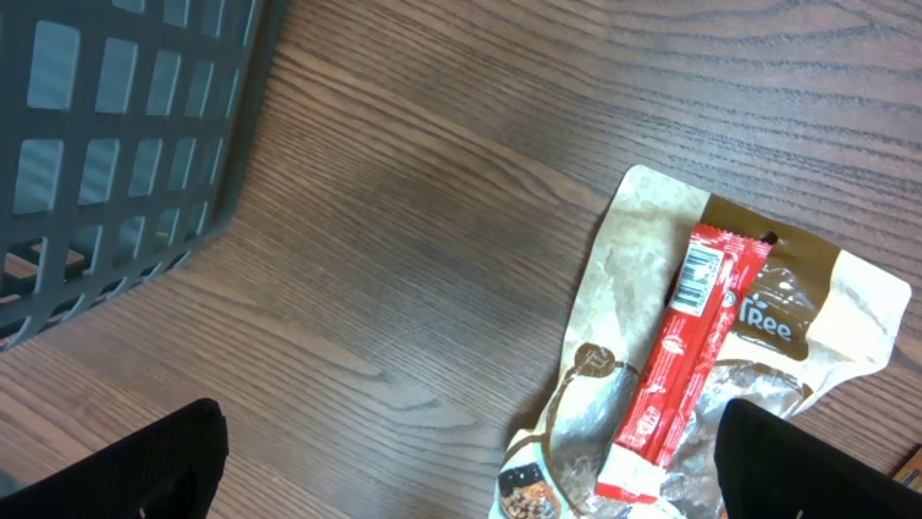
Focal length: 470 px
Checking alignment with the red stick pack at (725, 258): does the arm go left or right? right
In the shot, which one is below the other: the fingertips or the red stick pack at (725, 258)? the fingertips
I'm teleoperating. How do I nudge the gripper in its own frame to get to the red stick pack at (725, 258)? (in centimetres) right by 12.2 centimeters, down by 2.2 centimeters and forward by 12.3 centimeters
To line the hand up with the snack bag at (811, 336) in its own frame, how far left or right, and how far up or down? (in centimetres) right by 17.2 centimeters and down by 6.2 centimeters
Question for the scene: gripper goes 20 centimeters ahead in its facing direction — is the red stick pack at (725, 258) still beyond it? no
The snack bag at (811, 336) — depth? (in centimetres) around 22.8 centimeters
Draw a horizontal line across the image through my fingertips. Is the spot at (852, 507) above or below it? below
